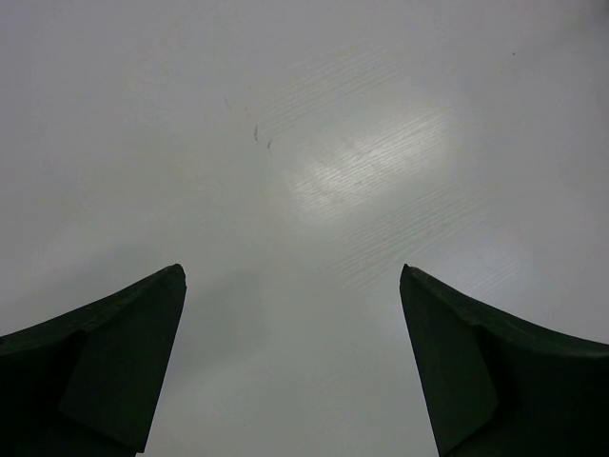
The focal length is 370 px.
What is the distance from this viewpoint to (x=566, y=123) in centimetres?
42.5

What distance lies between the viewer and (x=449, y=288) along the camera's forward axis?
4.54 inches

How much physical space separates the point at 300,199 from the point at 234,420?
229 millimetres

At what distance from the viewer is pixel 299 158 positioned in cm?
37.1

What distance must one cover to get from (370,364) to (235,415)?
14.6cm

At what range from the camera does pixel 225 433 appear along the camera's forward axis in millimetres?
367

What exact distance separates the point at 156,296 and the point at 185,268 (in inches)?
9.55

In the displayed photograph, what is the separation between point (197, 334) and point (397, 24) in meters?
0.375

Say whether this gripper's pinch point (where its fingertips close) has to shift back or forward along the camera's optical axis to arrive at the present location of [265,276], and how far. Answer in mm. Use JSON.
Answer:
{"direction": "forward", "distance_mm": 220}

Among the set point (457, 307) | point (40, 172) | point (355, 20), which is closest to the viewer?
point (457, 307)

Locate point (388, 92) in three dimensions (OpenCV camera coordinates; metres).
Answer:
(0.084, -0.141, 0.386)

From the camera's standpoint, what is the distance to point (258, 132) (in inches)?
14.33

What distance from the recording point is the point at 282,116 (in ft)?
1.206

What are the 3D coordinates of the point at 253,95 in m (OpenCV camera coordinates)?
(-0.053, -0.130, 0.362)

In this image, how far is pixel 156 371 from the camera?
0.123m

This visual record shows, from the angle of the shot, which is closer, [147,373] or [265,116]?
[147,373]

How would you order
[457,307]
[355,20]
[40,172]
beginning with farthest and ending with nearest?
[355,20] > [40,172] > [457,307]

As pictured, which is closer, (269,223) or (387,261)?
(269,223)

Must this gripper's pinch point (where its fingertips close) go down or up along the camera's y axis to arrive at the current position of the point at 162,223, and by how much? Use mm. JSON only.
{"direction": "up", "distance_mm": 24}

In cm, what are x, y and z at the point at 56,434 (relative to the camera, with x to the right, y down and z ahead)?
(-5.1, 4.2, 7.5)

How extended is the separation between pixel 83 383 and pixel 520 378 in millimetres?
91

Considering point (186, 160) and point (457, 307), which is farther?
point (186, 160)

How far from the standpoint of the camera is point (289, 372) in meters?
0.376

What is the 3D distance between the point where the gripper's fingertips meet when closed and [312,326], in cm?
24.3

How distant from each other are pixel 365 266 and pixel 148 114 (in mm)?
257

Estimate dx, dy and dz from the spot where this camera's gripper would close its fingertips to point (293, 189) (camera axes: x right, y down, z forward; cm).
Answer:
(-0.8, -5.7, 22.1)

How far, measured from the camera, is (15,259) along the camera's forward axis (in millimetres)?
330
